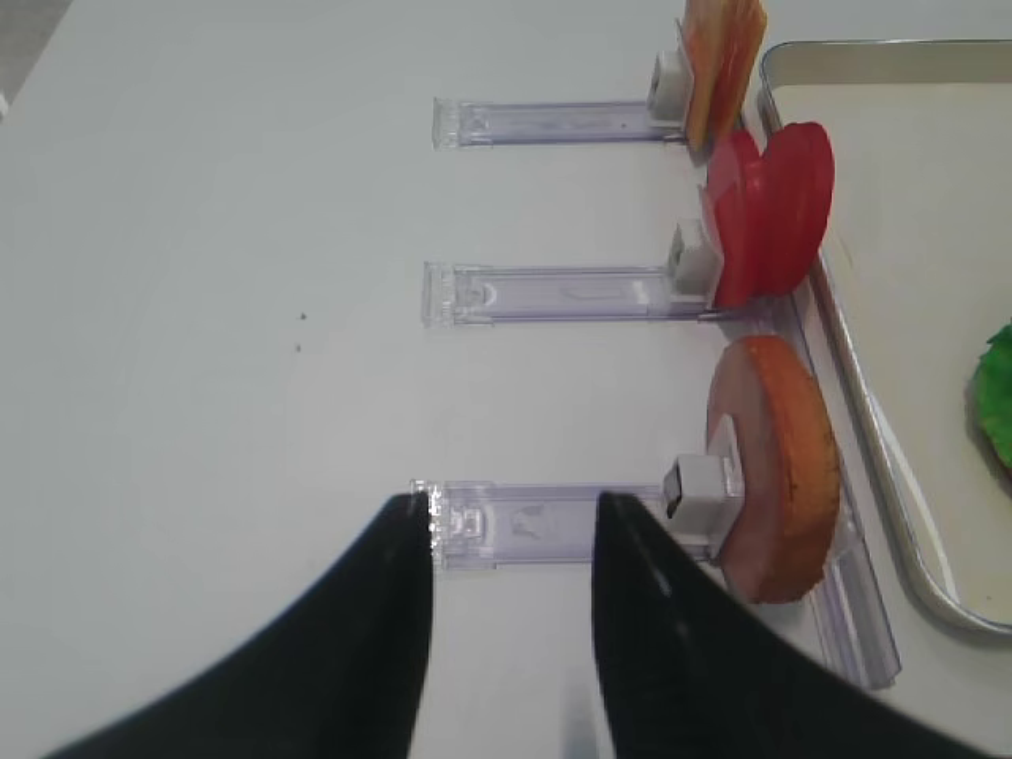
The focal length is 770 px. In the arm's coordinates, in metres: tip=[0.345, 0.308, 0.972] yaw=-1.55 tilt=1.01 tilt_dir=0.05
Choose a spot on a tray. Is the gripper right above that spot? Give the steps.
Tray: pixel (911, 277)
Spot straight below the gripper: (538, 754)
Offset right in the image ≈ 0.198 m
Offset up in the image ≈ 0.213 m
Image right, in the arm's axes = (cos(yaw), sin(yaw)) = (cos(-1.55), sin(-1.55)) = (0.021, -1.000)
Image up, in the arm's axes = (-sin(yaw), cos(yaw)) = (1.000, 0.021)
Move = offset right · image right + offset up · image up = 0.198 · (0.021, -1.000) + 0.213 · (1.000, 0.021) = (0.217, -0.194) m
New position = tip + move = (0.345, 0.308) + (0.217, -0.194) = (0.562, 0.114) m
Distance to move = √(0.217² + (-0.194)²) = 0.291 m
Lined up (within 0.02 m)? 0.291 ≥ 0.02, so no
